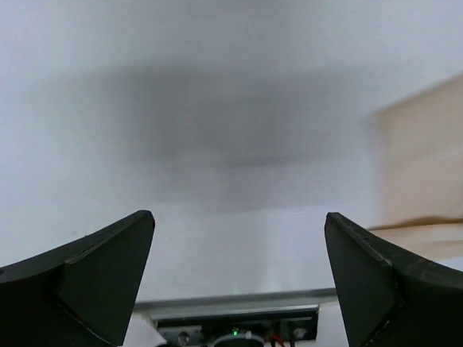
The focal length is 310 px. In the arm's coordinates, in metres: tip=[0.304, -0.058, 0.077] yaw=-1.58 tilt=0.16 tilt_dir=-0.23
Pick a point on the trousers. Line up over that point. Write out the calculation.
Trousers: pixel (445, 181)
Spot straight below the gripper: (237, 144)
Offset right in the picture ≈ 0.146 m
Offset up in the picture ≈ -0.034 m
Picture right, in the arm's axes = (cos(yaw), sin(yaw)) = (cos(-1.58), sin(-1.58)) = (-0.009, -1.000)
Picture up, in the arm's axes = (-sin(yaw), cos(yaw)) = (1.000, -0.009)
Move = offset right × picture right + offset up × picture up = 0.146 × (-0.009, -1.000) + (-0.034) × (1.000, -0.009) = (-0.035, -0.146) m
Goal = tip + move = (0.304, -0.058) + (-0.035, -0.146) = (0.269, -0.204) m
Distance to move = √((-0.035)² + (-0.146)²) = 0.150 m
Already lined up (within 0.02 m)? 0.150 ≥ 0.02, so no
